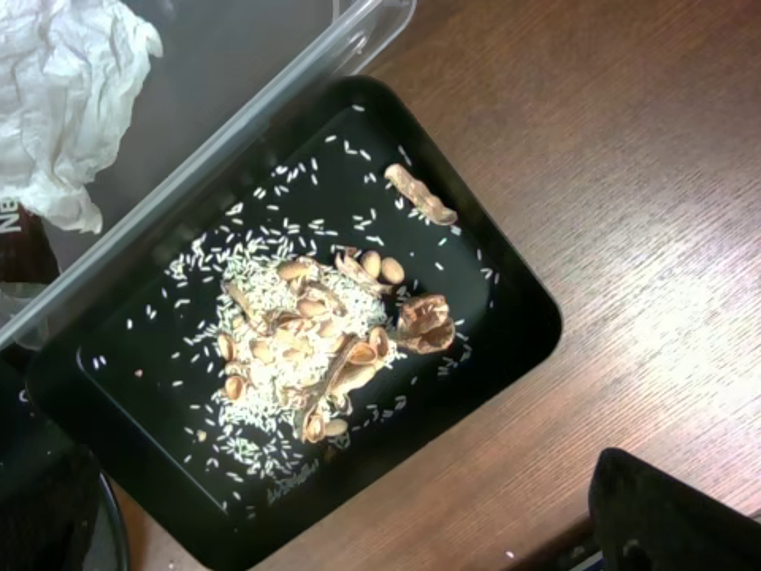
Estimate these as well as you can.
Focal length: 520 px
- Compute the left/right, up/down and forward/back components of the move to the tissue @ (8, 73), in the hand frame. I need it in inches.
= 6.2 to the left; 2.4 up; 7.3 forward
